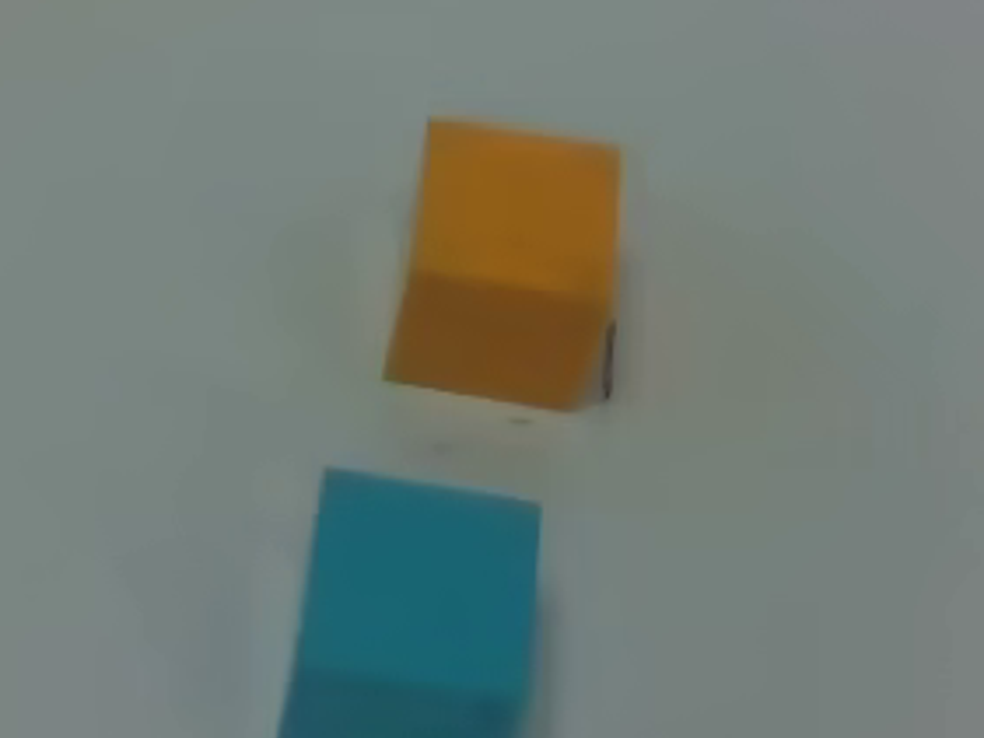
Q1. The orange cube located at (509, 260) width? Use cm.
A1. 4.1

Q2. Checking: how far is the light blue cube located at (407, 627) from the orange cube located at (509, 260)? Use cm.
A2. 8.4

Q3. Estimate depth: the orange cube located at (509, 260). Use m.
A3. 0.410

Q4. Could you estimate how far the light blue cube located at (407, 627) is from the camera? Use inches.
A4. 14.2

